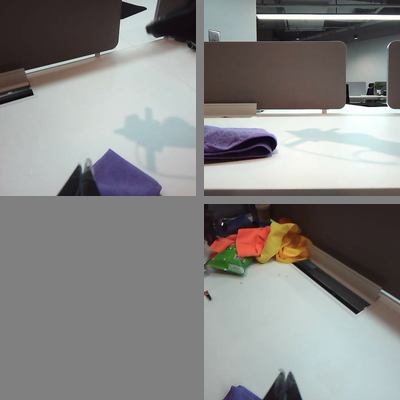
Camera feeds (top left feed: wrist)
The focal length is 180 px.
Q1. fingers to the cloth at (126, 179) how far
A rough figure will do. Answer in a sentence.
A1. The distance separating the cloth at (126, 179) from the fingertips is 14 inches.

